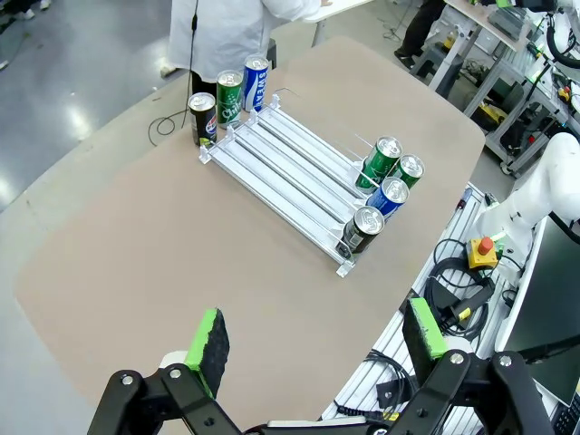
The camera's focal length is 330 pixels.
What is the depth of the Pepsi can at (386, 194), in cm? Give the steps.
Real span ≈ 4.6 cm
Edges: (379, 188), (400, 206)
Span in pixels = √((400 - 379)² + (206 - 188)²) = 28 px
Depth = focal length × real span / span in pixels = 330 × 4.6 / 28 = 54.2 cm
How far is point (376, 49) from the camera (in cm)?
238.8
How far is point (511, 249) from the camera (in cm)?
81.9
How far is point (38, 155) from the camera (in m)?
1.544
